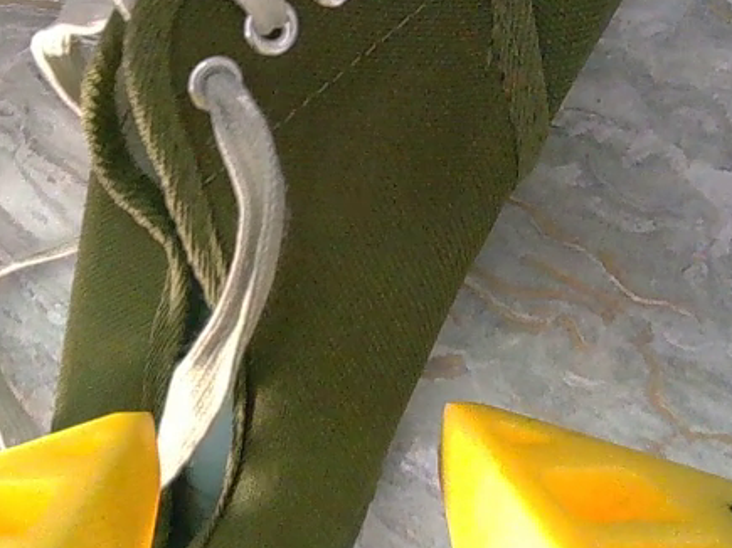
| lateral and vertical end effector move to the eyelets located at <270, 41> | 0 centimetres left and 5 centimetres up |
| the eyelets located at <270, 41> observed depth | 10 centimetres |
